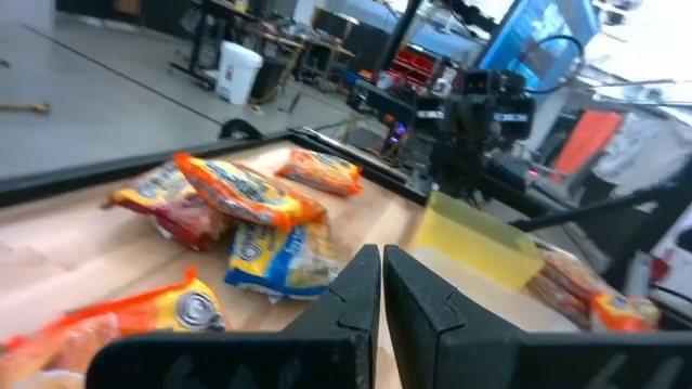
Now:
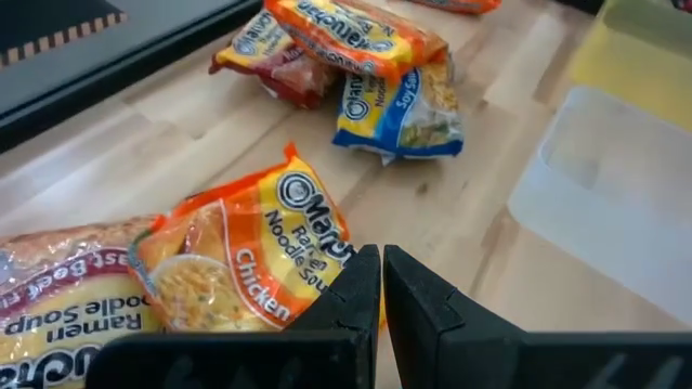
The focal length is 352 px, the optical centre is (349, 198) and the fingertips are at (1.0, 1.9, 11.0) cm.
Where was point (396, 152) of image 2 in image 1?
[284, 292]
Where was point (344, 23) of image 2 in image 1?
[246, 182]
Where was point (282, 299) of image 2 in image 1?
out of view
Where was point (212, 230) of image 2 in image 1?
[96, 343]
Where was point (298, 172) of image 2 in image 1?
[198, 292]
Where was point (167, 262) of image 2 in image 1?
[25, 380]
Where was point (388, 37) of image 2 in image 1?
[281, 196]
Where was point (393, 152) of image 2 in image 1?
[281, 292]
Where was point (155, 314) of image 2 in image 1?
out of view
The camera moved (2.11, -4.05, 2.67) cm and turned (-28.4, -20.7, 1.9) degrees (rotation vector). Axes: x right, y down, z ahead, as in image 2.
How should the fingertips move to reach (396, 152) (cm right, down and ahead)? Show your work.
Match in image 1: (284, 292)
Lens distortion: small
Without the rotation = (284, 292) rotated by (28.4, 20.7, -1.9) degrees = (415, 112)
Disparity in y = 112 - 152 = -40 px
Pixels from centre = 112 - 198 = -86 px
Depth = (focal length * move down - pixels from centre * move ahead) / disparity = (352 * (-4.05) - (-86) * 2.67) / (-40) = (-1425.6 - (-229.62)) / (-40) = -1195.98 / (-40) = 29.9 cm
Right of the camera = (x - centre x) * depth / focal length = (396 - 349) * 29.9 / 352 = 4.0 cm
Down from the camera = (y - centre y) * depth / focal length = (152 - 198) * 29.9 / 352 = -3.9 cm
Offset = (right, down, depth) - fingertips = (4.0, -3.9, 29.9) - (1.0, 1.9, 11.0) = (3.0, -5.8, 18.9) cm
Between the fingers? no
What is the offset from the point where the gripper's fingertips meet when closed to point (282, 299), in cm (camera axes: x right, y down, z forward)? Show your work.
Match in image 1: out of view, so can't triangulate
Depth ~ 18.0 cm
Right of the camera = (x - centre x) * depth / focal length = (282 - 349) * 18.0 / 352 = -3.4 cm
Down from the camera = (y - centre y) * depth / focal length = (299 - 198) * 18.0 / 352 = 5.2 cm
Offset = (right, down, depth) - fingertips = (-3.4, 5.2, 18.0) - (1.0, 1.9, 11.0) = (-4.4, 3.3, 7.0) cm
Between the fingers? no
